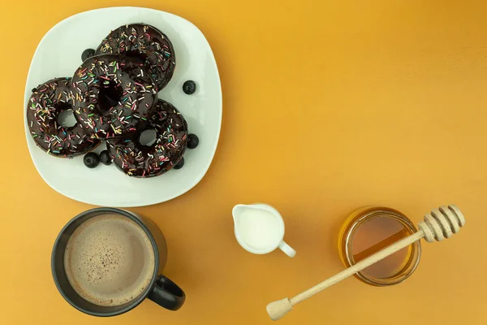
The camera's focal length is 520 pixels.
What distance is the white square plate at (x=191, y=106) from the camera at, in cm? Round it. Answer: 52 cm from the camera.
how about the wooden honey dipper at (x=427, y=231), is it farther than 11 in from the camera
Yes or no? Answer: Yes.
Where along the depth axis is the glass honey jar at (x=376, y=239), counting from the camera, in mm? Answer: Looks like 503 mm.
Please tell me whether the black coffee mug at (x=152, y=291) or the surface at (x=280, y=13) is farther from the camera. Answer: The more distant is the surface at (x=280, y=13).
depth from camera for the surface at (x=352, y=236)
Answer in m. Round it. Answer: I'd estimate 0.50 m.
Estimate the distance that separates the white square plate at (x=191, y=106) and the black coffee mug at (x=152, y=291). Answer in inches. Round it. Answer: Around 7 in, point to point.
